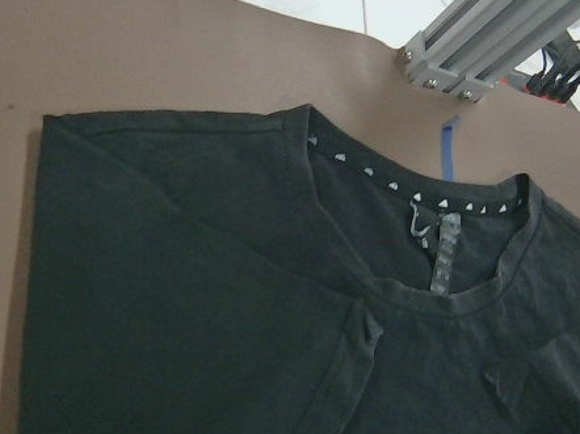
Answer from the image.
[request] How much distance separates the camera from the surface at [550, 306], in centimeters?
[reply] Roughly 42.1 centimeters.
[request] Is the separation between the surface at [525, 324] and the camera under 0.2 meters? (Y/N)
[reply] N.
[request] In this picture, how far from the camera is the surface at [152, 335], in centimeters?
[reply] Roughly 30.0 centimeters.
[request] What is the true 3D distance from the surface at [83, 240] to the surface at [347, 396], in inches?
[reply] 6.3 inches or so.
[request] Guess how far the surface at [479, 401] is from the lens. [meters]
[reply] About 0.368 meters.
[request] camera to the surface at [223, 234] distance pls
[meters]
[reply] It's 0.336 meters away.
